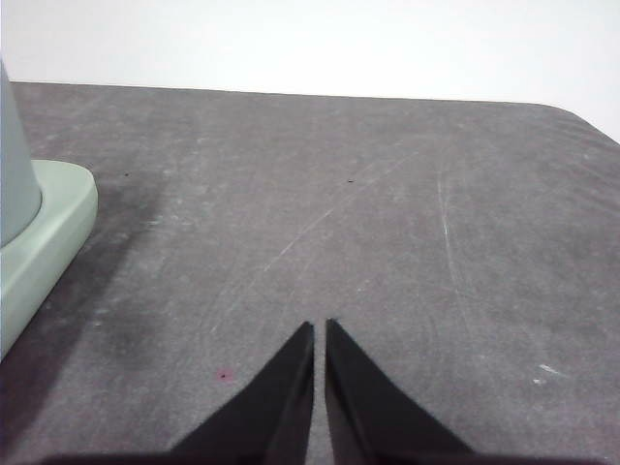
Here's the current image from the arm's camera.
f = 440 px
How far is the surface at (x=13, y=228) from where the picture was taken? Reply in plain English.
Estimated at 25.0 cm.
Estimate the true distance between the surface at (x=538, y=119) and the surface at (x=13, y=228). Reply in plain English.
It comes to 66.5 cm.
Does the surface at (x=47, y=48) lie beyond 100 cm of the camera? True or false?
False.
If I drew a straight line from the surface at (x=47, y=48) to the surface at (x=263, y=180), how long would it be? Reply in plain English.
It's about 44.5 cm.
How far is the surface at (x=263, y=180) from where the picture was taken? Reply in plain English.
I'd say 44.3 cm.
